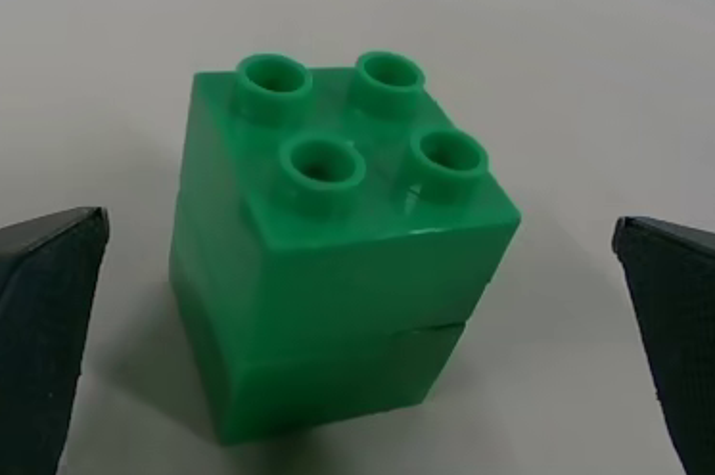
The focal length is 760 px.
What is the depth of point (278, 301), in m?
0.08
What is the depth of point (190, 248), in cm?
10.4
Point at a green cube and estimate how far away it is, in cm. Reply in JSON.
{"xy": [342, 249], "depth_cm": 8.2}
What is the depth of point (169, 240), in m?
0.12
